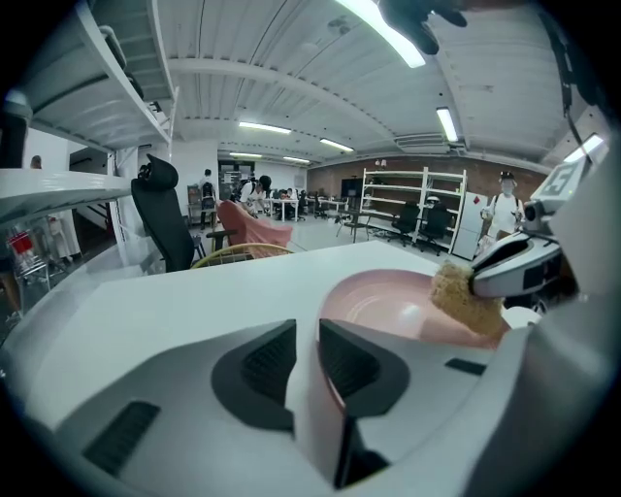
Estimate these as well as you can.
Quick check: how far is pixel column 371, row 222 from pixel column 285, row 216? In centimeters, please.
304.9 centimeters

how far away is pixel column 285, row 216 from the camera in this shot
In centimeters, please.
533.6 centimeters

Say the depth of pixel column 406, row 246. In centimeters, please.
321.6 centimeters

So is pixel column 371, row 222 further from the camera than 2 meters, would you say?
yes

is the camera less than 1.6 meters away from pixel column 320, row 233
no

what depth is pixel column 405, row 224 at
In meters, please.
3.392 meters

